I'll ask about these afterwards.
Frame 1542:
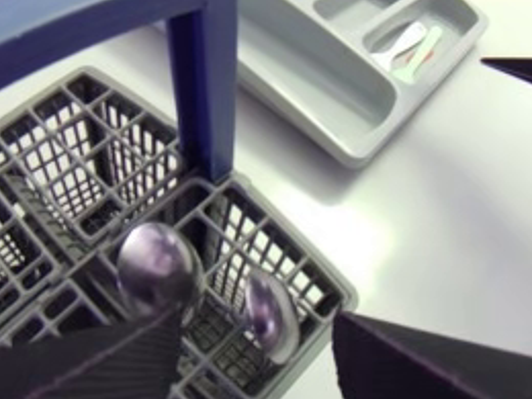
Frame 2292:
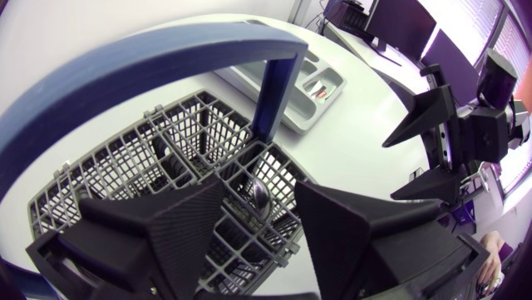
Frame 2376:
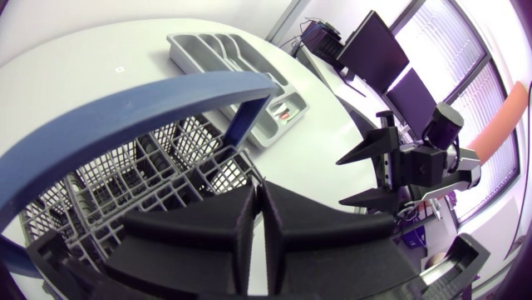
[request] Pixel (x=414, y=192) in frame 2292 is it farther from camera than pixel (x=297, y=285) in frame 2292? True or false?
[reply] false
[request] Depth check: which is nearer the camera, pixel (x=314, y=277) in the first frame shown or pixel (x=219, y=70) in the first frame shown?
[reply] pixel (x=219, y=70) in the first frame shown
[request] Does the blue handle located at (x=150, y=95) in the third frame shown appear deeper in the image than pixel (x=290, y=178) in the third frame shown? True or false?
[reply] false
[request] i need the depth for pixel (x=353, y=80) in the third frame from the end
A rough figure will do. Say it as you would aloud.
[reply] thirty-five centimetres
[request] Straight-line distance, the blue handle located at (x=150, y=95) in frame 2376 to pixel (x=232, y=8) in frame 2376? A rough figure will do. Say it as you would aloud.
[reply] ninety-six centimetres
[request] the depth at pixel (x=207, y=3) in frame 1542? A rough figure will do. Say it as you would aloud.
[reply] ten centimetres
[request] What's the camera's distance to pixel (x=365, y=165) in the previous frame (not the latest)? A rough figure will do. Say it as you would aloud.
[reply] thirty-three centimetres
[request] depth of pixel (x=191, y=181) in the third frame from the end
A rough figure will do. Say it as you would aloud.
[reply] seventeen centimetres
